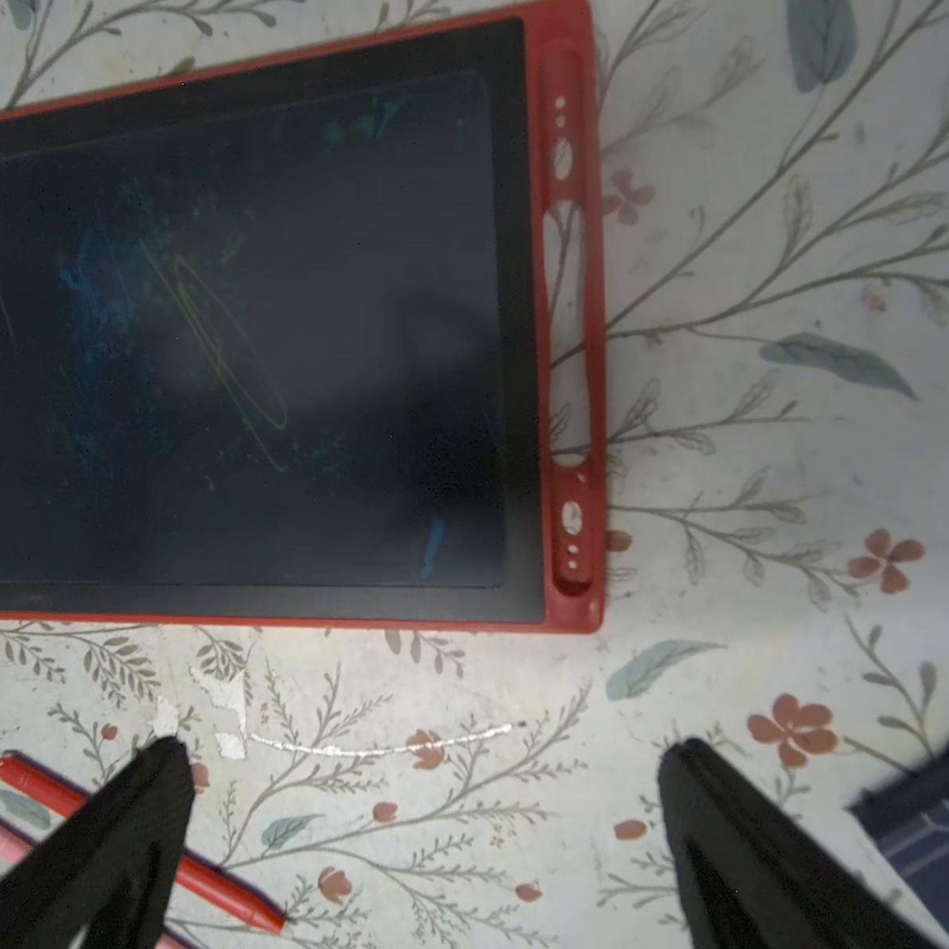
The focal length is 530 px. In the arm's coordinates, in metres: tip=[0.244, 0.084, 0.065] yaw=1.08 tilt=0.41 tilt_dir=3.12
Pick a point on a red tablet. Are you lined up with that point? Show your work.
Red tablet: at (225, 330)
Going straight down, the gripper lands at: (476, 637)
Offset right in the picture: about -0.071 m
Offset up in the picture: about 0.080 m
Picture right, in the arm's axes = (cos(yaw), sin(yaw)) = (cos(1.08), sin(1.08)) = (0.471, 0.882)
Picture up, in the arm's axes = (-sin(yaw), cos(yaw)) = (-0.882, 0.471)
Move = offset right * picture right + offset up * picture up = -0.071 * (0.471, 0.882) + 0.080 * (-0.882, 0.471) = (-0.104, -0.025) m
Goal = tip + move = (0.244, 0.084) + (-0.104, -0.025) = (0.140, 0.059) m
Distance to move = sqrt((-0.104)^2 + (-0.025)^2) = 0.107 m
Lined up (within 0.02 m)? 0.107 >= 0.02, so no
